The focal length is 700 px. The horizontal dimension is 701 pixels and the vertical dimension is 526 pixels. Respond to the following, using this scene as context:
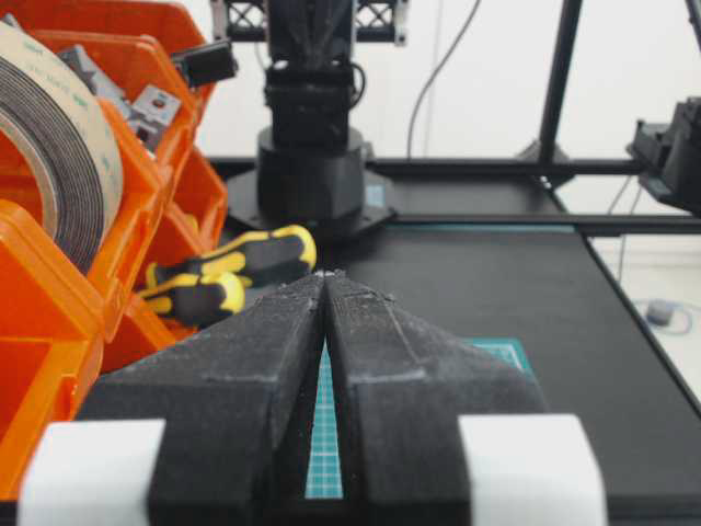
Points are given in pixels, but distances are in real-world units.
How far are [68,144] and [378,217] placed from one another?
579 mm

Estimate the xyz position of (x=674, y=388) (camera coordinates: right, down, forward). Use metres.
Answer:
(0.045, 0.017, 0.093)

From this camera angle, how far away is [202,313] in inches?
15.25

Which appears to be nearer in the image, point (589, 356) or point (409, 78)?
point (589, 356)

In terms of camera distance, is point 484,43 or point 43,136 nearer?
point 43,136

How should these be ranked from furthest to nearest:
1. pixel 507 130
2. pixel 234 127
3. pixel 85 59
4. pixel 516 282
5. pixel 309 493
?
pixel 507 130, pixel 234 127, pixel 516 282, pixel 309 493, pixel 85 59

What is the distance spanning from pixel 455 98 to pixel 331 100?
1152 millimetres

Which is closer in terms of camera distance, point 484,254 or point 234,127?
point 484,254

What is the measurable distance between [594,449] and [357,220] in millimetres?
388

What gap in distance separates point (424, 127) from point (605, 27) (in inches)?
20.85

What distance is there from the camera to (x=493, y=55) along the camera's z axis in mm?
1799

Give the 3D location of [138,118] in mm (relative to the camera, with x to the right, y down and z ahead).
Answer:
(-105, -74, 369)

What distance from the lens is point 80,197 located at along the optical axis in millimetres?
254

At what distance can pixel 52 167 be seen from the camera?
246 mm

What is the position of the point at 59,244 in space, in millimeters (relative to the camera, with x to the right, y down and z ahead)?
(-102, -5, 257)

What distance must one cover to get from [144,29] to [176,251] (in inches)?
6.36

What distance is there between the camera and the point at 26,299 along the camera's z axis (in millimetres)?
212

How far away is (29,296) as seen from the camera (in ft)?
0.694

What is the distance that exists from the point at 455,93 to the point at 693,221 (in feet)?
3.590

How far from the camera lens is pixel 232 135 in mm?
1643

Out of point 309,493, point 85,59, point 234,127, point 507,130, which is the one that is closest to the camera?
point 85,59

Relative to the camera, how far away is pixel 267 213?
2.662 feet

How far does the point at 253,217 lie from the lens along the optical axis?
806mm
